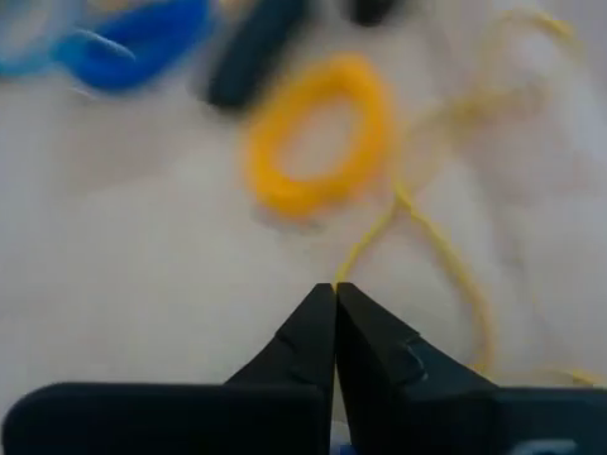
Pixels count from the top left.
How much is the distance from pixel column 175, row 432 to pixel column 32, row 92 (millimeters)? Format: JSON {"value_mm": 185}
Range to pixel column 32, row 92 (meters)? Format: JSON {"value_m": 0.169}
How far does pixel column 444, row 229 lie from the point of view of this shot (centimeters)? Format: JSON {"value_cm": 12.2}
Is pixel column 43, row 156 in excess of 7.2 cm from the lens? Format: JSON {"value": true}
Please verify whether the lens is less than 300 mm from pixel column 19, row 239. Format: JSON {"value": true}
